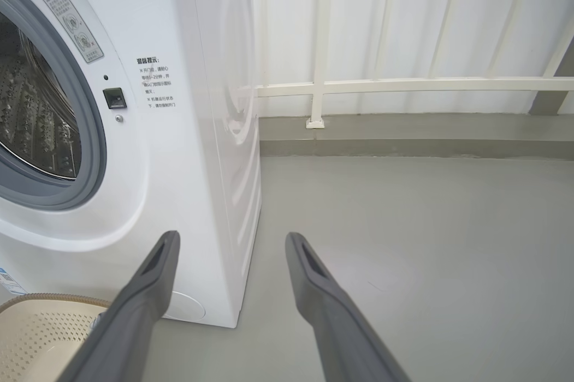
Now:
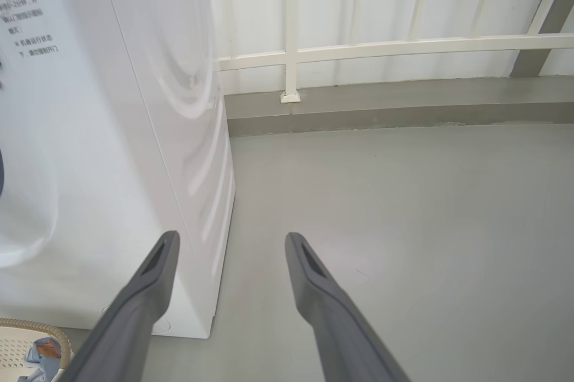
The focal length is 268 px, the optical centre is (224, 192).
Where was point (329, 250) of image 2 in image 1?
[344, 264]
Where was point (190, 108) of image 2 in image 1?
[238, 136]
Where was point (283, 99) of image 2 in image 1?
[308, 124]
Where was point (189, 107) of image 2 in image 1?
[237, 136]
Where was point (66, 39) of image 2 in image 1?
[180, 98]
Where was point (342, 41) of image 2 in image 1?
[366, 75]
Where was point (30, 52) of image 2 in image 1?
[156, 105]
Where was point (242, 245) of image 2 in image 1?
[266, 254]
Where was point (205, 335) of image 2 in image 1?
[233, 325]
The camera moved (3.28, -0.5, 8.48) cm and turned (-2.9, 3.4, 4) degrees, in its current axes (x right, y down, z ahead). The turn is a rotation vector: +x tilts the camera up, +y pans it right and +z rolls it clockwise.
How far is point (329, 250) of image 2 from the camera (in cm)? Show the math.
Match in image 1: (344, 264)
Lens distortion: small
Without the rotation = (344, 264) rotated by (2.9, -3.4, -4) degrees = (328, 240)
Parallax in y = 240 − 250 = -10 px
Pixels from centre = 240 − 192 = 48 px
Depth = (focal length × move down − pixels from centre × move ahead) / parallax = (268 × (-0.5) − 48 × 8.48) / (-10) = (-134 − 407.04) / (-10) = -541.04 / (-10) = 54.1 cm
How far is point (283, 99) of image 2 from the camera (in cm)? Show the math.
Match in image 1: (308, 124)
Lens distortion: small
Without the rotation = (308, 124) rotated by (2.9, -3.4, -4) degrees = (287, 105)
Parallax in y = 105 − 99 = 6 px, too small to triangulate
Depth by eye ≈ 93.9 cm
